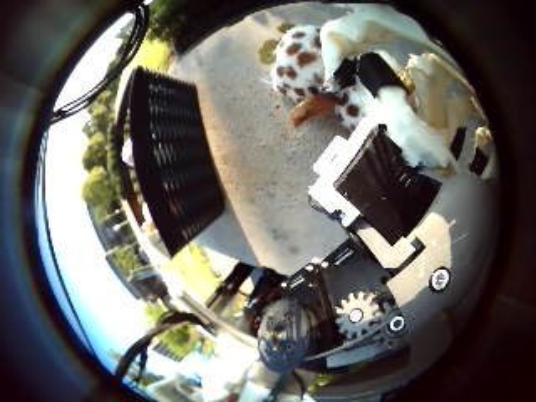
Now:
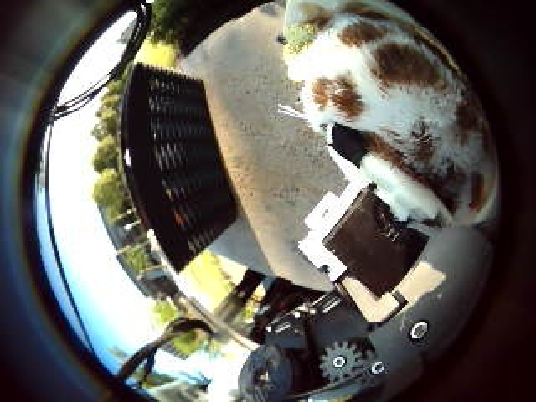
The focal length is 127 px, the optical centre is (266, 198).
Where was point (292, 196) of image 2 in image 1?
[271, 190]
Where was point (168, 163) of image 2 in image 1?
[165, 159]
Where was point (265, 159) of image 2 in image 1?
[249, 158]
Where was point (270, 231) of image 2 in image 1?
[254, 223]
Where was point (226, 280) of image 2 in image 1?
[215, 279]
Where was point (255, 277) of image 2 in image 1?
[242, 269]
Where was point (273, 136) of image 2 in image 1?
[256, 138]
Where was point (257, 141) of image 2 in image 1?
[242, 142]
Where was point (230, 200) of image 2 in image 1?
[218, 194]
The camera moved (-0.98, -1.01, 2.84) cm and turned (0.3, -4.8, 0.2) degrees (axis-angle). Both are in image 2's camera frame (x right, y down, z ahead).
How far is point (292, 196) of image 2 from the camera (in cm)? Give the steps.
Match in image 1: (271, 190)
Lens distortion: small
Without the rotation = (271, 190) rotated by (-0.3, 4.8, -0.2) degrees = (282, 191)
Disparity in x = 282 − 292 = -10 px
Pixels from centre = 282 − 266 = 16 px
Depth = (focal length × move right − pixels from centre × move ahead) ÷ disparity = (127 × (-0.98) − 16 × 2.84) ÷ (-10) = (-124.46 − 45.44) ÷ (-10) = -169.9 ÷ (-10) = 17.0 cm
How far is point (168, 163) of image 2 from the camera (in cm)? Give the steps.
Match in image 1: (165, 159)
Lens distortion: too large to triangulate
Estimated depth ≈ 13.0 cm
